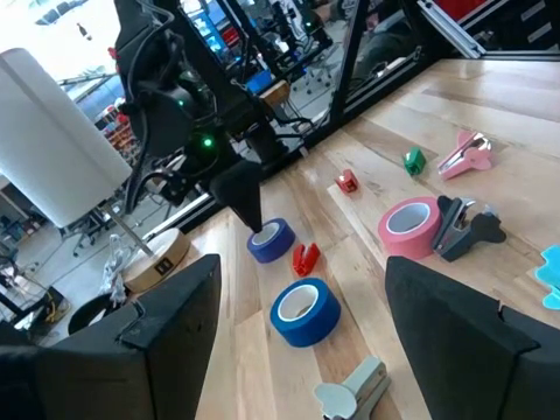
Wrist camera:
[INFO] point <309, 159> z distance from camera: 71.5 cm.
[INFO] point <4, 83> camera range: 52.2 cm.
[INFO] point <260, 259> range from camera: 49.6 cm.
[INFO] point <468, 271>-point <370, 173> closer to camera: Point <468, 271>.
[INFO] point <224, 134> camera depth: 47.5 cm.
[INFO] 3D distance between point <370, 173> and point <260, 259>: 19.2 cm.
